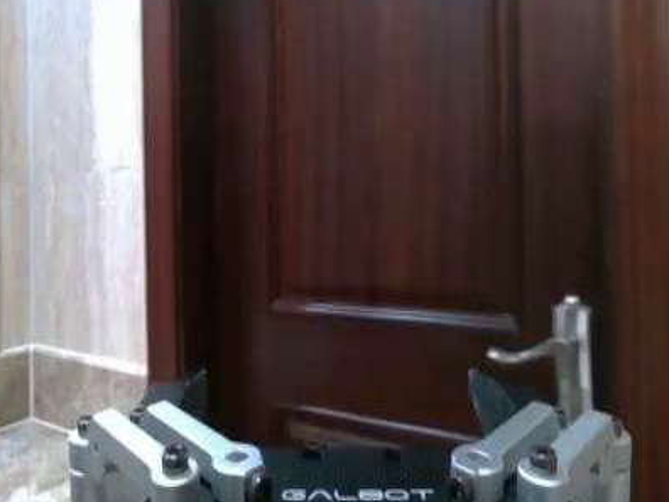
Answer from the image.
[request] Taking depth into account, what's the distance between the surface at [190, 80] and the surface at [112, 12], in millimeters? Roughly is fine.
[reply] About 217 mm.
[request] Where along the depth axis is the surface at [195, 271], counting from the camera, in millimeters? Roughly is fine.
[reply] About 973 mm.
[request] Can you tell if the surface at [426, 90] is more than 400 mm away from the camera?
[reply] Yes.
